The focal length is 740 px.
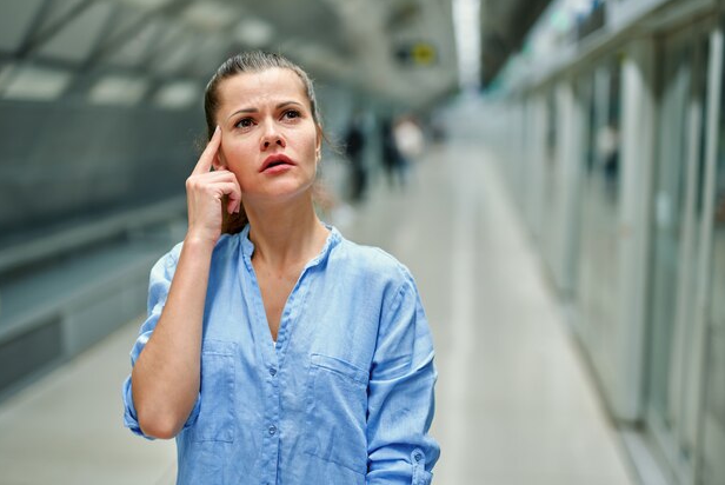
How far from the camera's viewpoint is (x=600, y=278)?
677 cm

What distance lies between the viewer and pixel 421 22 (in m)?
16.5

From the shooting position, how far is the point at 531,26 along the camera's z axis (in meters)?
10.9

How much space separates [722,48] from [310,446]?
2.69m

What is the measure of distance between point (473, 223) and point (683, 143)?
31.1ft

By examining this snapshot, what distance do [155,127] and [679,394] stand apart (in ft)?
16.2

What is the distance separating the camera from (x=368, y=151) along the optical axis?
19.1m

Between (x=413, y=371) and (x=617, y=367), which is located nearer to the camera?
(x=413, y=371)

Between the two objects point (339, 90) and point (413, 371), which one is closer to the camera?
point (413, 371)

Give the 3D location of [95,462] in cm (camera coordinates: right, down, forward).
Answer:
(-80, 66, 223)

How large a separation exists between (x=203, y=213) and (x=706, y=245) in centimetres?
258

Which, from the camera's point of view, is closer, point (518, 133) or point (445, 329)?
point (445, 329)

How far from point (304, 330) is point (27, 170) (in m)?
5.57

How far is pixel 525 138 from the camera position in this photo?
1419cm

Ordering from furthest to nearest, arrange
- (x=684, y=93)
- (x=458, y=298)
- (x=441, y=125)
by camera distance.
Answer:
(x=441, y=125), (x=458, y=298), (x=684, y=93)

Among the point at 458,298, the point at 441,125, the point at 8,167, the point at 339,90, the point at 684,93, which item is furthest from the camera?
the point at 441,125

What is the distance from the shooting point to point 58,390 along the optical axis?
14.9ft

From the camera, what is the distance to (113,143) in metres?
7.26

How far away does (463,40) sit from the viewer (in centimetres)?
2119

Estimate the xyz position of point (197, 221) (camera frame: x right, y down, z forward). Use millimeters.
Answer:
(-302, -38, 1350)

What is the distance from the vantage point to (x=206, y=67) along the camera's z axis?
4.14 metres

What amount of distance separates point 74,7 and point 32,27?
26 centimetres

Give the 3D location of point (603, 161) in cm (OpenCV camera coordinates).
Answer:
(217, -73, 665)
